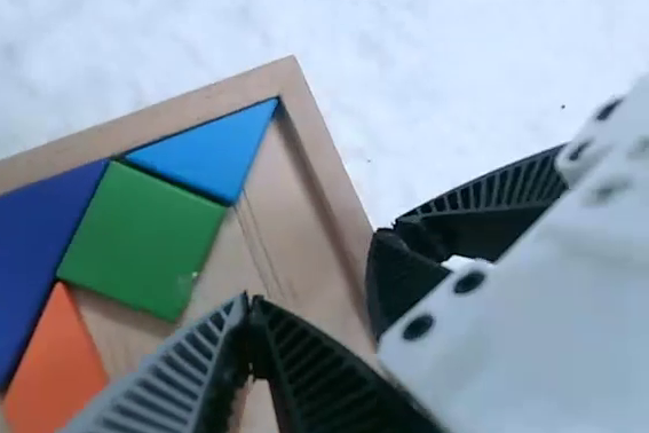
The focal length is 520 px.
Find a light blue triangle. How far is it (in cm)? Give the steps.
Position in the image: (211, 149)
Opposite edges: (199, 125), (228, 202)
Span in the image = sqrt((228 - 199)**2 + (202 - 125)**2) = 82 px
True span ~ 2.6 cm
Distance = focal length * true span / span in the image = 520 * 2.6 / 82 = 16.5 cm
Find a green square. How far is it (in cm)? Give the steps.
Position in the image: (142, 237)
Opposite edges: (117, 300), (167, 182)
Span in the image = sqrt((167 - 117)**2 + (300 - 182)**2) = 128 px
True span ~ 3.7 cm
Distance = focal length * true span / span in the image = 520 * 3.7 / 128 = 15.0 cm
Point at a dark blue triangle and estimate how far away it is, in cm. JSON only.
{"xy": [5, 253], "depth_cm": 15.0}
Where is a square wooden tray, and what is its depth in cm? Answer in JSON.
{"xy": [319, 149], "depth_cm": 17.1}
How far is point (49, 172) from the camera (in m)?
0.155
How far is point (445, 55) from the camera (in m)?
0.183
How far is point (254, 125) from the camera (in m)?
0.164
